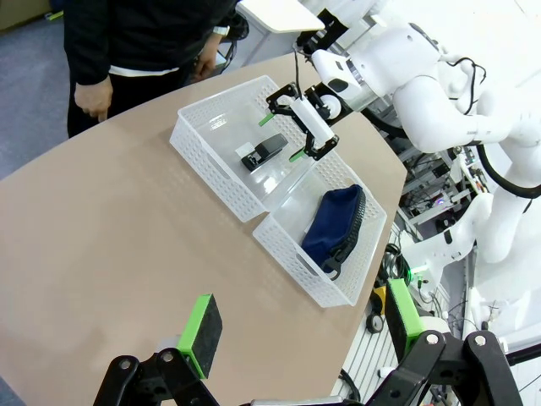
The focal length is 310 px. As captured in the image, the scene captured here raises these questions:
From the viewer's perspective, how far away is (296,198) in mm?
632

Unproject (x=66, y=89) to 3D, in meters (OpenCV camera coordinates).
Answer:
(-1.141, -0.659, 1.347)

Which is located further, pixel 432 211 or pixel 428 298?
pixel 432 211

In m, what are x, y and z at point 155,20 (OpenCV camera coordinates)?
(-0.226, -0.364, 0.489)

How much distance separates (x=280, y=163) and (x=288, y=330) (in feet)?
1.114

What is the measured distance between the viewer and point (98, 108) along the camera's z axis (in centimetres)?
55.9

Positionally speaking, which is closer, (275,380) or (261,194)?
(275,380)

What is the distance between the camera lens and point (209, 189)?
0.510 m

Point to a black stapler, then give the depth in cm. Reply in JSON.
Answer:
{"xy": [262, 152], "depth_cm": 58.2}

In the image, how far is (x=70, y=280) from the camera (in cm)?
31.7

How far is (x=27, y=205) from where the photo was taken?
1.030 feet

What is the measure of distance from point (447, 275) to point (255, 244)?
2.745 m

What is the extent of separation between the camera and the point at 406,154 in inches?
93.97

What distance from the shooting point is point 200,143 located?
17.80 inches

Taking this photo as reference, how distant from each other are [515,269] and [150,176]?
3.224 meters

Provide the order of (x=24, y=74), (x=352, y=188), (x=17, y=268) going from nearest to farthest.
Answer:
(x=17, y=268)
(x=352, y=188)
(x=24, y=74)

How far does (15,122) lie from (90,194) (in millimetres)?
1318

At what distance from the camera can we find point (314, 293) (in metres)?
0.524
